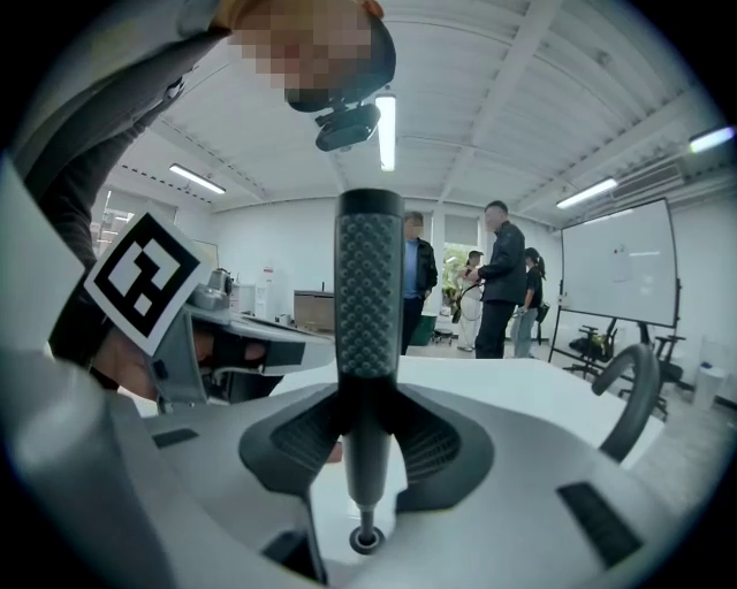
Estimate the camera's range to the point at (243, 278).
Approximately 3.414 metres.
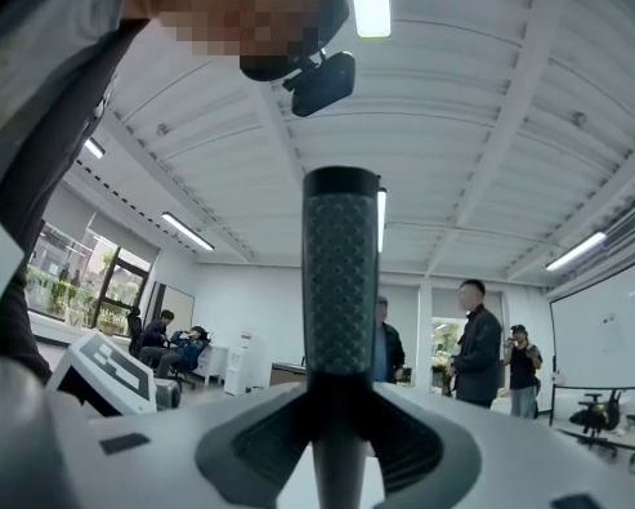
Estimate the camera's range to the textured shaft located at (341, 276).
Approximately 0.066 metres.
